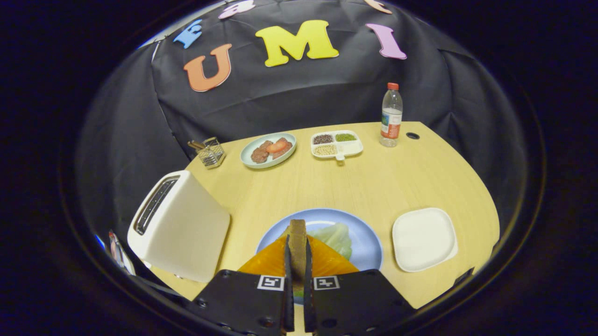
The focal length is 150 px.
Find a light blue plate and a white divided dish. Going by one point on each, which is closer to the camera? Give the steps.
Light blue plate: pixel (320, 217), depth: about 26.3 cm
White divided dish: pixel (347, 148), depth: about 43.6 cm
Compare the depths: 26.3 < 43.6
Closer to the camera: light blue plate
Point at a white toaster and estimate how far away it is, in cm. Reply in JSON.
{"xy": [181, 220], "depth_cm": 15.9}
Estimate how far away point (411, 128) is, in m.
0.510
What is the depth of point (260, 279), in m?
0.058
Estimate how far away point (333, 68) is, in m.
0.533
